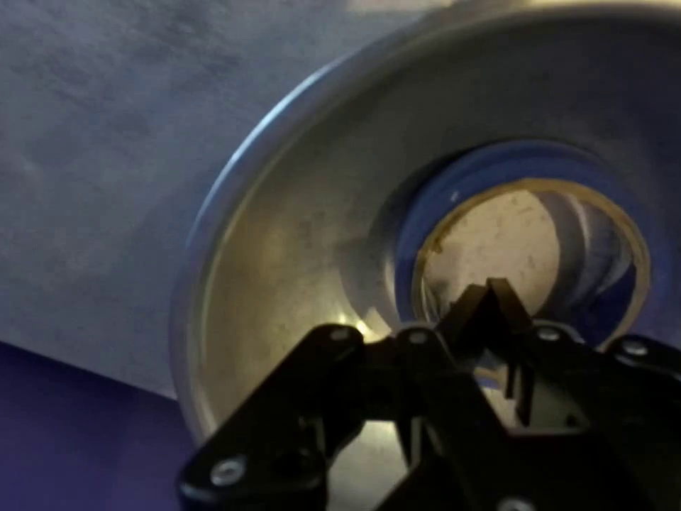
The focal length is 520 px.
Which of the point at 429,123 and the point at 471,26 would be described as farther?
the point at 429,123

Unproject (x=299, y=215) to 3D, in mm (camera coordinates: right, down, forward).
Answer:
(-14, -14, 182)

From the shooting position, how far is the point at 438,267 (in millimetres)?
202

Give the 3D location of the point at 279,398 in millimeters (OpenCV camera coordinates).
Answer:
(-12, 28, 104)

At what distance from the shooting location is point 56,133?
189 mm

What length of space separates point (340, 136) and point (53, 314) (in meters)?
0.143

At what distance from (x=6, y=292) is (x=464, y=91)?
0.192 meters

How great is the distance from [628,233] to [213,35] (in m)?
0.152

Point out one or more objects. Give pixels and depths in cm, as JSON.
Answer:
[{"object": "blue tape", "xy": [532, 160], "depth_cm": 16.3}, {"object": "silver bowl", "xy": [270, 284], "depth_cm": 18.7}]

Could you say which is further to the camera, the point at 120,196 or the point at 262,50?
the point at 120,196

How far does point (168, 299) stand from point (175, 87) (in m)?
0.085

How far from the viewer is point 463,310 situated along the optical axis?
0.470ft

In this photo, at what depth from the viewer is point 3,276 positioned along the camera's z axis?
0.708 ft

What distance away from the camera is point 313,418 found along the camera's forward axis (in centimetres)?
9.9

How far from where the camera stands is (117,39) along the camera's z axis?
17.4 cm

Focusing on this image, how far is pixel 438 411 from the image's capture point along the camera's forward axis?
0.092 meters

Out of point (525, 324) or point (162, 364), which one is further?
point (162, 364)

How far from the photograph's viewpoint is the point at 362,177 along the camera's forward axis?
0.181 metres
